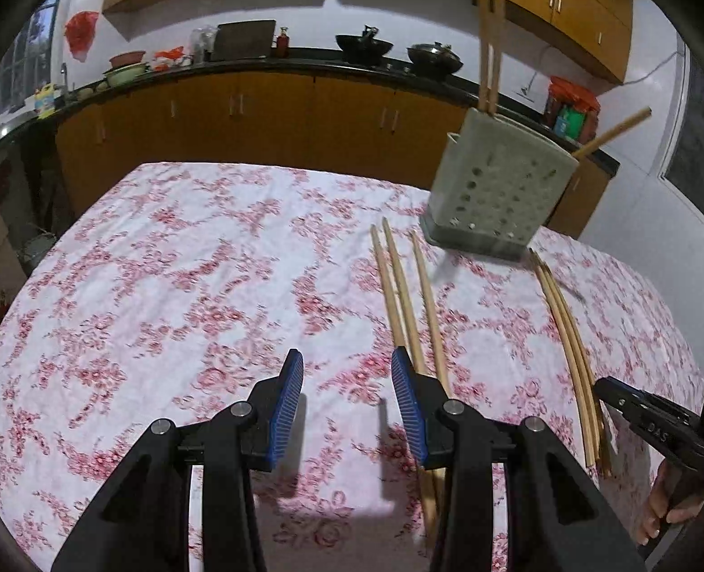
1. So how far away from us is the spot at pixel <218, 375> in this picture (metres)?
That's 0.143 m.
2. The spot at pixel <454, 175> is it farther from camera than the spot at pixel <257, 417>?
Yep
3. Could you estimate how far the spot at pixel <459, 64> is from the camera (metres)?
Somewhere near 1.042 m.
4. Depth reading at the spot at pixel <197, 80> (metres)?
Approximately 0.942 m.
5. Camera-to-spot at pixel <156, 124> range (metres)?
About 1.075 m from the camera.
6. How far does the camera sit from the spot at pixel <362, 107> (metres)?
Depth: 1.096 m.
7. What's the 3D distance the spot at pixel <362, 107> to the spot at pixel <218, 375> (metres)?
It comes to 1.302 m.
